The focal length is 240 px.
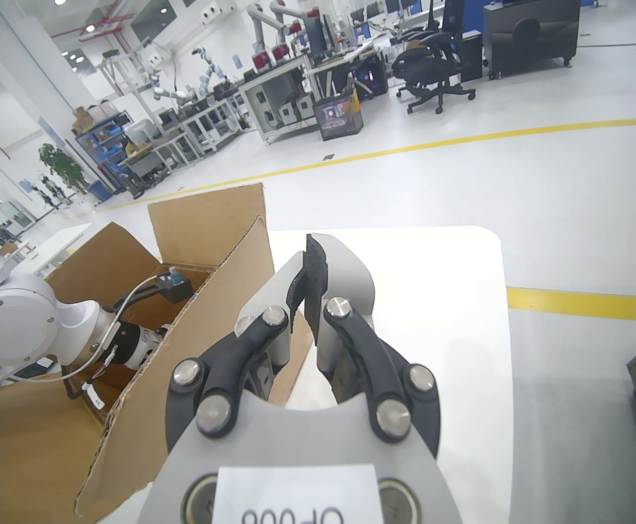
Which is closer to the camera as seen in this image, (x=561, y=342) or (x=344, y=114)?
(x=561, y=342)

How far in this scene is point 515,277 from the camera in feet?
3.071

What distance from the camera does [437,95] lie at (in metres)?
2.576

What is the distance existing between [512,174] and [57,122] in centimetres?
712.2

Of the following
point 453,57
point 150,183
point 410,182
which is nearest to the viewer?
point 410,182

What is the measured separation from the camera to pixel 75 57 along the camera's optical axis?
4.486 m

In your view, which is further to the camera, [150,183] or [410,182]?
[150,183]

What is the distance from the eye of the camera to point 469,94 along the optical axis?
7.423ft

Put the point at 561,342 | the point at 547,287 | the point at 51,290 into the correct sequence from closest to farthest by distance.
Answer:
the point at 51,290
the point at 561,342
the point at 547,287

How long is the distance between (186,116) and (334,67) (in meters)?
3.146

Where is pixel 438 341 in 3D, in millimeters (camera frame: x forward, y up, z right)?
(331, -127, 185)

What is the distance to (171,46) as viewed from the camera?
4.942 metres

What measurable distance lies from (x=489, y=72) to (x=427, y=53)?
840 mm

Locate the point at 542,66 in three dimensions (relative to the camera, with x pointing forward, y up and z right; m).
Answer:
(2.196, 1.978, 2.481)

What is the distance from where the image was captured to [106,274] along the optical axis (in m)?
0.372

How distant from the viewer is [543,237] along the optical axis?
1.000m

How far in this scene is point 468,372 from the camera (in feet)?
0.956

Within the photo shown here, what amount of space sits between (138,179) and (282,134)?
319.3 centimetres

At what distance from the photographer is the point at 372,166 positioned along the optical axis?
2.028 m

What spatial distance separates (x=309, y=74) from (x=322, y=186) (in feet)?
5.344

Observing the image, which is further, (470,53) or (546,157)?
(470,53)

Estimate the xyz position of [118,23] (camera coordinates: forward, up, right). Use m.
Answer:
(4.771, 5.179, -4.281)

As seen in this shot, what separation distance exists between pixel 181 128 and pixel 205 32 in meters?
2.252
